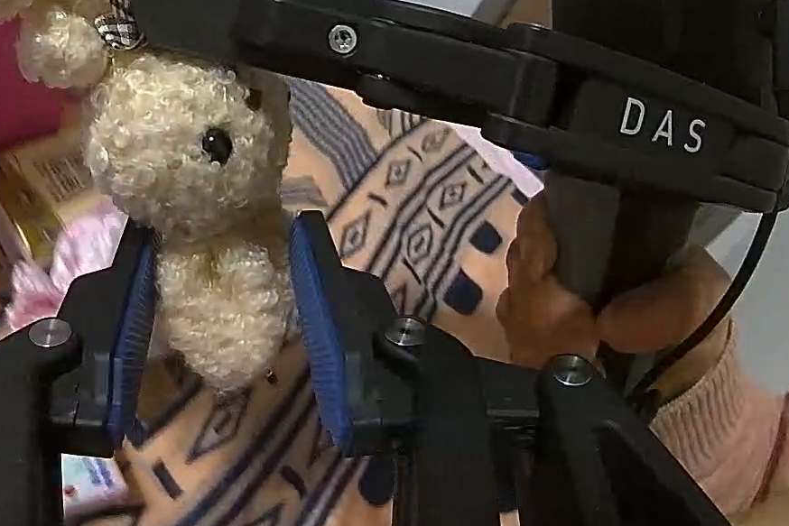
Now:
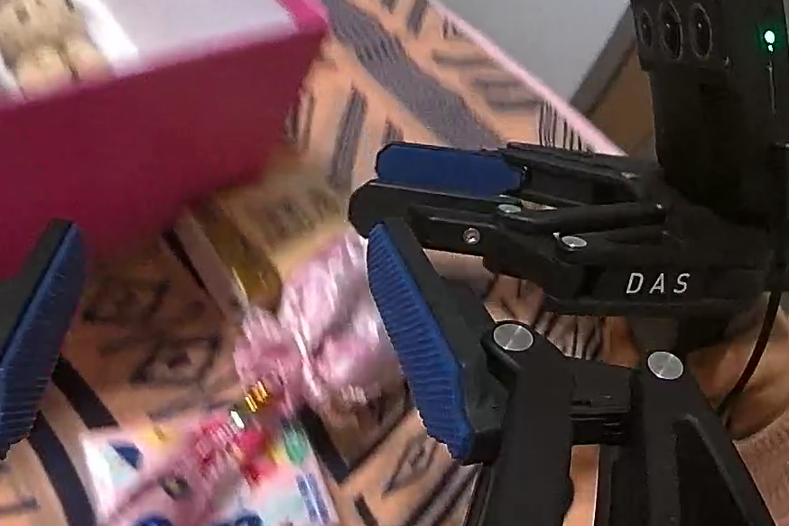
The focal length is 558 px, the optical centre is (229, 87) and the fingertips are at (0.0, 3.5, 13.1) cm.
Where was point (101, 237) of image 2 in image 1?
out of view
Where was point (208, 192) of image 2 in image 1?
[2, 145]
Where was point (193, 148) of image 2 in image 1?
out of view
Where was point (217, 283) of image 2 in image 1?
[6, 238]
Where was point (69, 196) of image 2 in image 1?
out of view
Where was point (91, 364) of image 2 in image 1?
out of view
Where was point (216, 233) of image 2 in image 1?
[1, 185]
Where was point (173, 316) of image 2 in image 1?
out of view
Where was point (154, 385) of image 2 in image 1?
out of view
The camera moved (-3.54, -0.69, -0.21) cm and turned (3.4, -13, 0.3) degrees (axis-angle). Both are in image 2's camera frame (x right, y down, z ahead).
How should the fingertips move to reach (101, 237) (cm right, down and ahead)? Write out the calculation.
Same point in image 1: out of view, so can't triangulate
Depth by eye ≈ 20.5 cm
Right of the camera ≈ -4.9 cm
Down from the camera ≈ 5.8 cm
Offset = (right, down, depth) - fingertips = (-4.9, 5.8, 20.5) - (0.0, 3.5, 13.1) = (-4.9, 2.3, 7.4) cm
If I closed now, would that point be between the fingertips? no
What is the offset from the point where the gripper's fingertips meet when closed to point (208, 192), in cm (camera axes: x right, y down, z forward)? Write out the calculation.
Same point in image 1: (2, 145)
Lens distortion: too large to triangulate
Depth by eye ≈ 23.2 cm
Right of the camera = (x - centre x) × depth / focal length = (208 - 229) × 23.2 / 558 = -0.9 cm
Down from the camera = (y - centre y) × depth / focal length = (192 - 87) × 23.2 / 558 = 4.4 cm
Offset = (right, down, depth) - fingertips = (-0.9, 4.4, 23.2) - (0.0, 3.5, 13.1) = (-0.9, 0.9, 10.1) cm
If I closed now, would that point be between the fingertips? no
